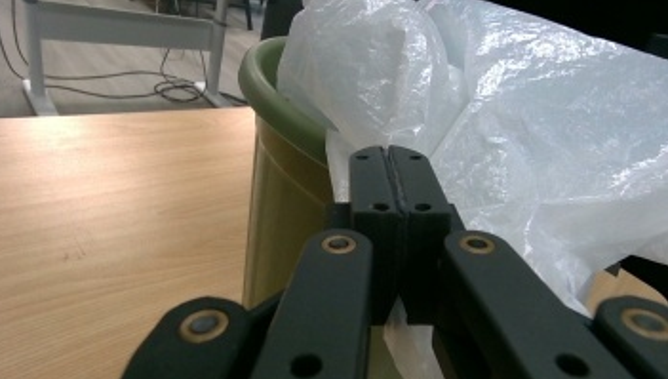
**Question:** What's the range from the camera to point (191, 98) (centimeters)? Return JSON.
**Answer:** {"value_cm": 209.8}

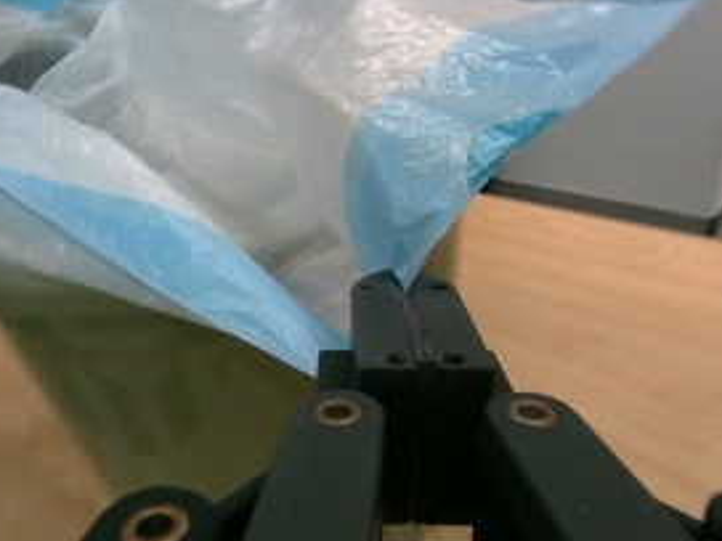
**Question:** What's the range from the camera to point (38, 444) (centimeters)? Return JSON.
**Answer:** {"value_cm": 37.4}

